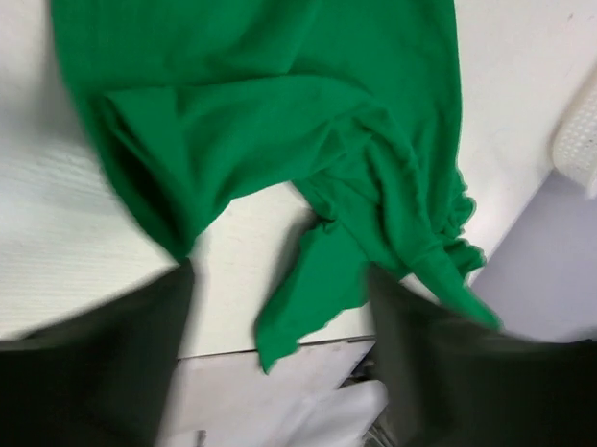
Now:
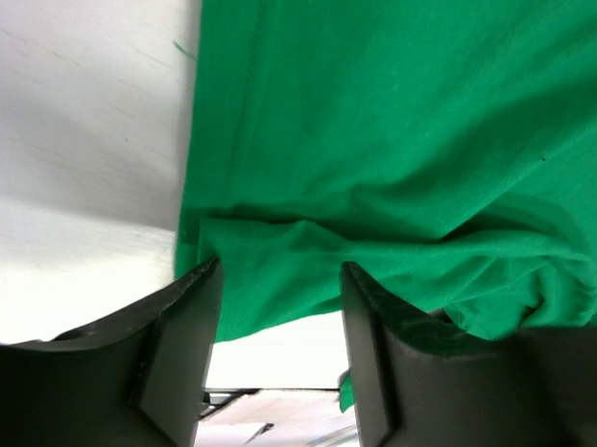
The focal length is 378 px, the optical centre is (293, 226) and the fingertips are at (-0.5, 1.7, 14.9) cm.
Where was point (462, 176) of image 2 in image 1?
[276, 21]
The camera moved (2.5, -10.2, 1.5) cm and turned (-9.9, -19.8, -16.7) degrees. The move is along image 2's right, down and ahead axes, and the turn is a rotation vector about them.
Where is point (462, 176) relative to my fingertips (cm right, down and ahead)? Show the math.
Match in image 1: (276, 21)
Lens distortion: small
Corrected for the turn = (276, 21) rotated by (9.9, 19.8, 16.7) degrees = (501, -69)
Disparity in y = -69 - 176 = -245 px
Pixels from centre = -69 - 226 = -295 px
Depth = (focal length × move down - pixels from centre × move ahead) / disparity = (378 × (-10.2) - (-295) × 1.5) / (-245) = (-3855.6 - (-442.5)) / (-245) = -3413.1 / (-245) = 13.9 cm
Right of the camera = (x - centre x) × depth / focal length = (462 - 293) × 13.9 / 378 = 6.2 cm
Down from the camera = (y - centre y) × depth / focal length = (176 - 226) × 13.9 / 378 = -1.8 cm
Offset = (right, down, depth) - fingertips = (6.2, -1.8, 13.9) - (-0.5, 1.7, 14.9) = (6.7, -3.5, -1.0) cm
Between the fingers? no
